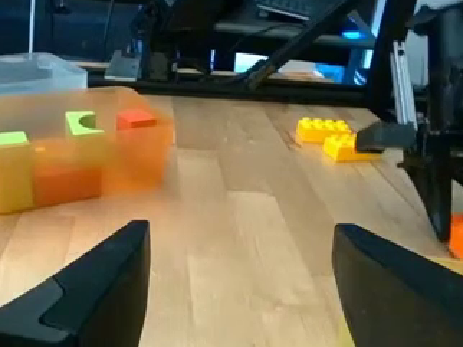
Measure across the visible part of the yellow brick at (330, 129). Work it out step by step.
Physical size ≈ 6.9 cm
Edge pixels: (296, 129), (350, 129)
Size in the image = 350 - 296 = 54 px
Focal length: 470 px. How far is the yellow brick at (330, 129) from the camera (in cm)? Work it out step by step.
Distance = focal length × physical size / size in the image = 470 × 6.9 / 54 = 60.1 cm
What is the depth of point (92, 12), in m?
1.187
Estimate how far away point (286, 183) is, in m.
0.498
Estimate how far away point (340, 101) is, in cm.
77.6
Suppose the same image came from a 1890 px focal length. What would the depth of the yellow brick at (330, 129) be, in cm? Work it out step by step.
Distance = focal length × physical size / size in the image = 1890 × 6.9 / 54 = 241.5 cm
